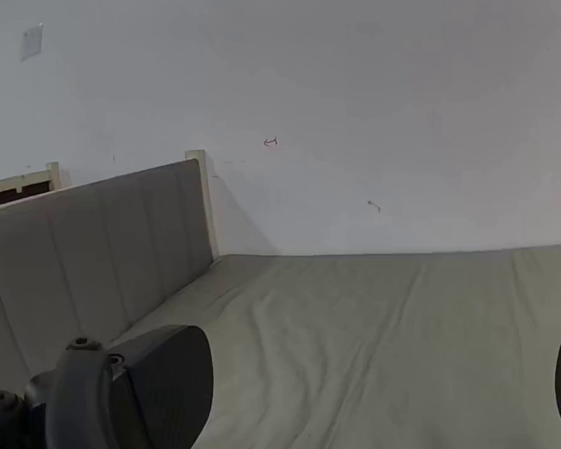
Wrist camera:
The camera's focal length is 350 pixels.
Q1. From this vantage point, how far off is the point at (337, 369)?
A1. 61.7cm

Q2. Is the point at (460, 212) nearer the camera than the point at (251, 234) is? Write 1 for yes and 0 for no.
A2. 1

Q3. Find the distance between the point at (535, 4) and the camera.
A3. 72.5cm

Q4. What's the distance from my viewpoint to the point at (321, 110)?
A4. 106.3cm

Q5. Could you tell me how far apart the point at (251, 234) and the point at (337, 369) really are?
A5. 71.9cm

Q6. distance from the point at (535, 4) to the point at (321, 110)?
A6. 78.1cm

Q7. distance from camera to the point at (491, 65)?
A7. 84.1cm

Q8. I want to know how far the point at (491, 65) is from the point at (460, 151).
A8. 29.0cm

